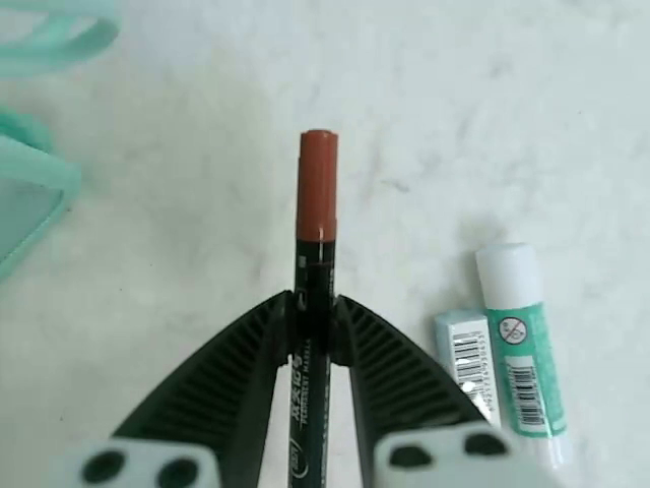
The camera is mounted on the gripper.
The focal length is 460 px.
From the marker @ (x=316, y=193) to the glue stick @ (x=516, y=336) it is 0.11m.
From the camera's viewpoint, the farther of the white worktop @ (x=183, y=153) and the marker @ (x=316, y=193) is the white worktop.
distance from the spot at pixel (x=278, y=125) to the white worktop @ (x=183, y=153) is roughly 0.04m
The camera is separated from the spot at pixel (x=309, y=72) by 0.18m.
